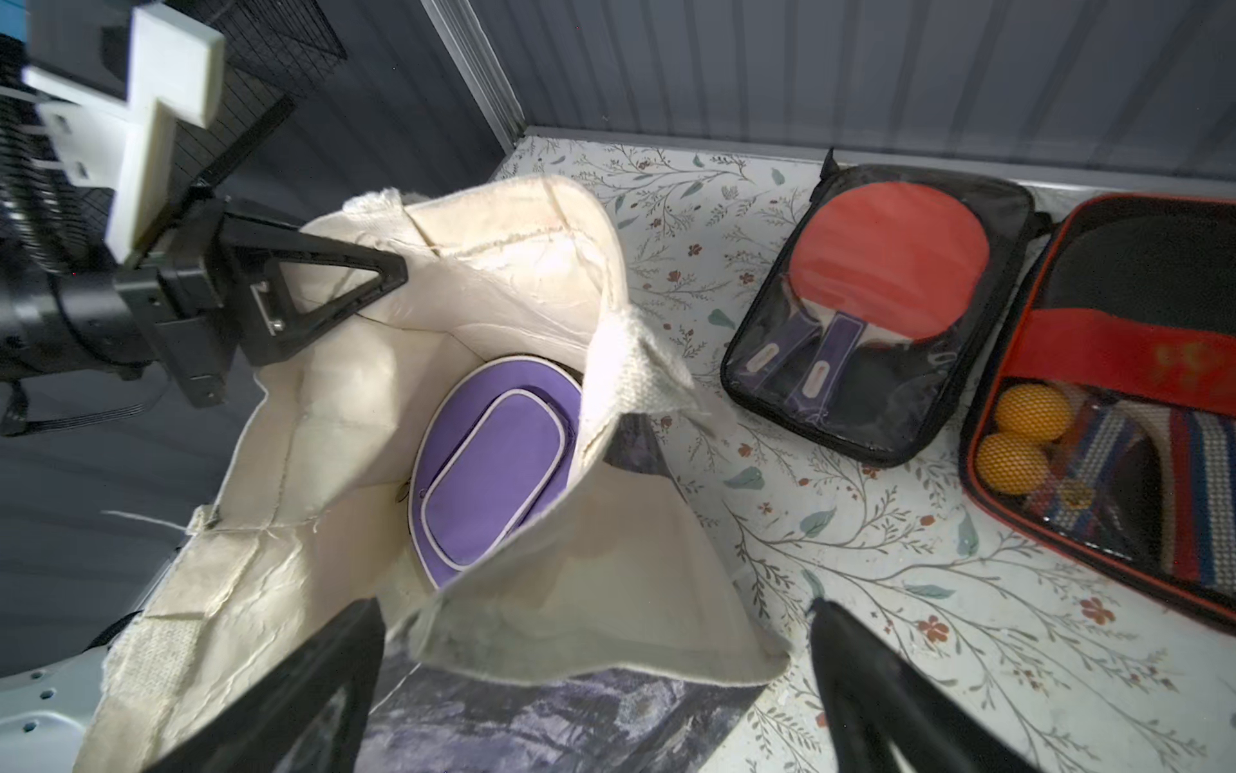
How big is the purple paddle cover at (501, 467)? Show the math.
True span ≈ 13.3 cm
Edge pixels: (438, 552), (547, 406)
Apparent span = √((547 − 438)² + (552 − 406)²) = 182 px
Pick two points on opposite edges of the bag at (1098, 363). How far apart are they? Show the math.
True span ≈ 27.1 cm
Edge pixels: (1098, 198), (1098, 570)
Apparent span = 570 − 198 = 372 px
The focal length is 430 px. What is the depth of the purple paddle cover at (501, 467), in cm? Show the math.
Depth = focal length × true span / apparent span = 430 × 13.3 / 182 = 31.4 cm
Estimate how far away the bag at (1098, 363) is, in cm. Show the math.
Depth = focal length × true span / apparent span = 430 × 27.1 / 372 = 31.3 cm
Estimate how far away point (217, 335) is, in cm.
19.5
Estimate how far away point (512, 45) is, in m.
0.66
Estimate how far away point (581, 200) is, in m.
0.21
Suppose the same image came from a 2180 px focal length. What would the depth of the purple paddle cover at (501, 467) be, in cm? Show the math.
Depth = focal length × true span / apparent span = 2180 × 13.3 / 182 = 159.3 cm
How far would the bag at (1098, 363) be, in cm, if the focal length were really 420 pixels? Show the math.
Depth = focal length × true span / apparent span = 420 × 27.1 / 372 = 30.6 cm
